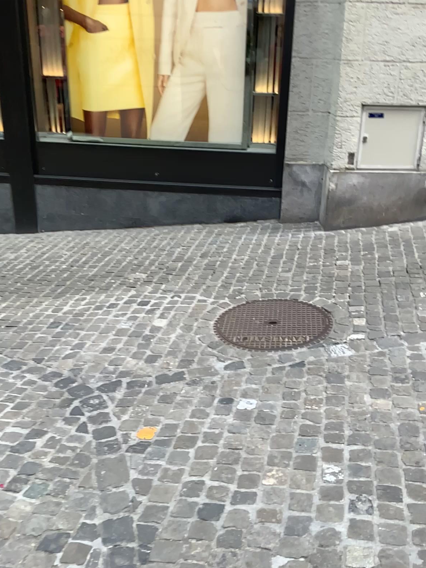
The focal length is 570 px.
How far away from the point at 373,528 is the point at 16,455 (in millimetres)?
1463

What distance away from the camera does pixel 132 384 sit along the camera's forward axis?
2.96 meters

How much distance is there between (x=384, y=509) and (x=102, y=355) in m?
1.84

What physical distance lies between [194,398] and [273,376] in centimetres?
42

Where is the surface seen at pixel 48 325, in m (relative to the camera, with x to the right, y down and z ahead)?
(-1.06, 0.27, 3.74)

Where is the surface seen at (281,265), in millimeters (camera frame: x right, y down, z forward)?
(523, -139, 4372)

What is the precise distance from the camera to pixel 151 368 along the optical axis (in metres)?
3.10

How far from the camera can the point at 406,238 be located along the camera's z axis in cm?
453

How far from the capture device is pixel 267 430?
2476 mm

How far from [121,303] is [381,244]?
2084 mm

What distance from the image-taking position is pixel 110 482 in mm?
2240

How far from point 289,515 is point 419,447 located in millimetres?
636

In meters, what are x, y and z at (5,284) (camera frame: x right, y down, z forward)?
(-1.61, 0.01, 4.51)

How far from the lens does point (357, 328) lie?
3.33 meters

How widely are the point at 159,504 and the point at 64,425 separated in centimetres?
74

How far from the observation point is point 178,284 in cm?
421

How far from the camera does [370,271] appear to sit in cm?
407

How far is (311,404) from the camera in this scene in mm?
2643
